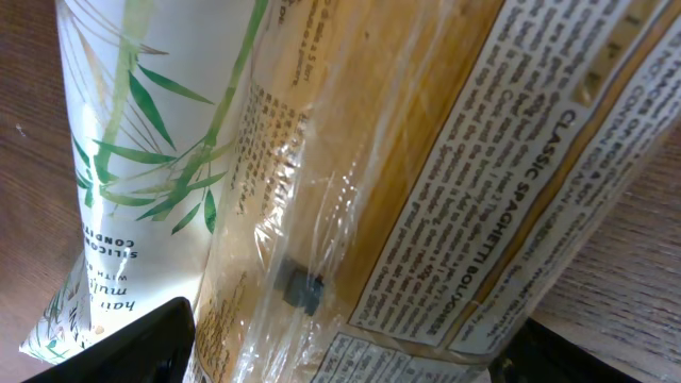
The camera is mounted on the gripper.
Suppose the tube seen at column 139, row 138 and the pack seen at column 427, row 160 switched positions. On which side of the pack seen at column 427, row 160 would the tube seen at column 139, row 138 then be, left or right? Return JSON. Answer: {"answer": "right"}
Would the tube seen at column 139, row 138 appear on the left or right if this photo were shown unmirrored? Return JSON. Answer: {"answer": "left"}
